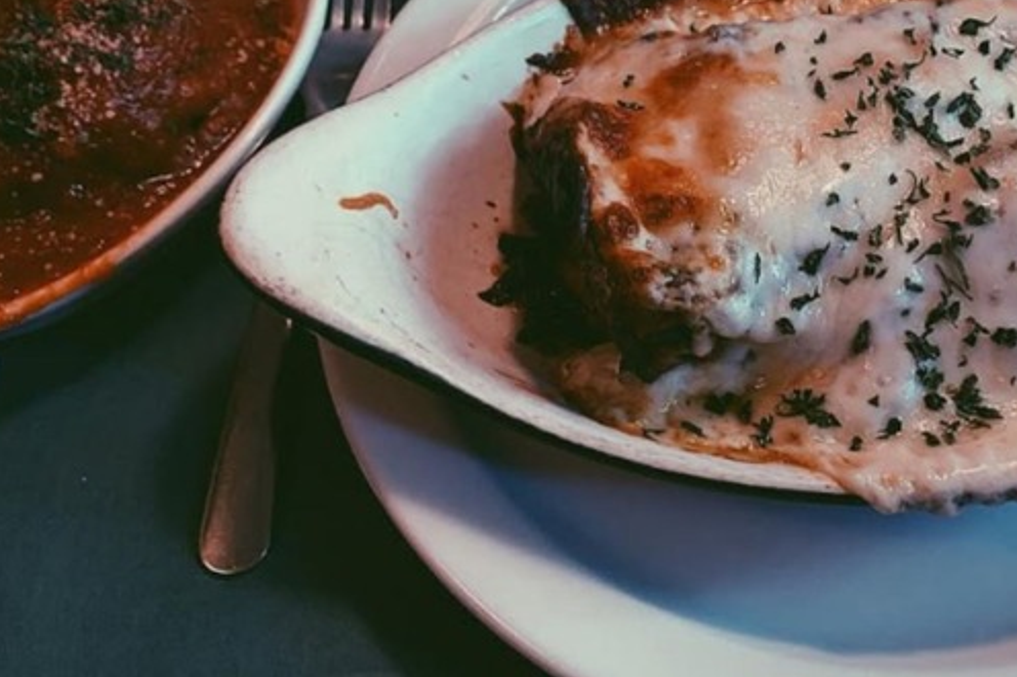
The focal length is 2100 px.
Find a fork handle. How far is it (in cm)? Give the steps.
Position in the image: (245, 454)
Edge pixels: (226, 573), (267, 304)
Size in the image = sqrt((267 - 226)^2 + (573 - 304)^2) = 272 px
Actual size ≈ 6.4 cm
Depth = focal length * actual size / size in the image = 2100 * 6.4 / 272 = 49.4 cm
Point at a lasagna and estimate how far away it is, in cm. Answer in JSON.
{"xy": [903, 220], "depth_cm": 45.5}
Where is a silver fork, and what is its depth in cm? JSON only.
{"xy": [265, 325], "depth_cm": 51.7}
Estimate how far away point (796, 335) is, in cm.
45.3
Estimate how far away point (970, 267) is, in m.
0.45
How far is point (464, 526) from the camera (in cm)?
46.8
